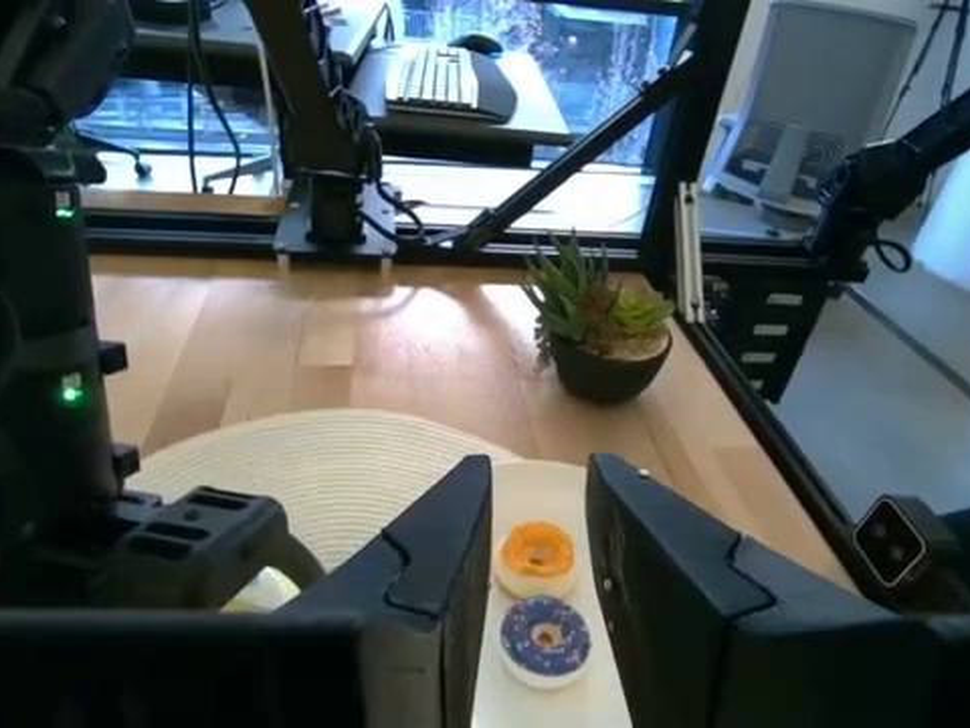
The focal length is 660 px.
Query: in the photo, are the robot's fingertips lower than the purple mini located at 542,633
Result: No.
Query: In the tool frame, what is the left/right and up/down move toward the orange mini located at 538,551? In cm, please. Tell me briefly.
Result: Shift 2.1 centimetres right and 18.1 centimetres down.
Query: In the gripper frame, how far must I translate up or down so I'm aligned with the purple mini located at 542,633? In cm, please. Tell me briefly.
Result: Move 19.9 centimetres down.
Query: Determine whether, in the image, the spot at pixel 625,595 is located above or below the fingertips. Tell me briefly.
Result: The spot at pixel 625,595 appears below the fingertips in the image.
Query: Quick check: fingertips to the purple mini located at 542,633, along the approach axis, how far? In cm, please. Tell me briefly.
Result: Still 18.8 centimetres.
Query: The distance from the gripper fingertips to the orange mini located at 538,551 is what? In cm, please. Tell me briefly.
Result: About 30.0 centimetres straight-line.
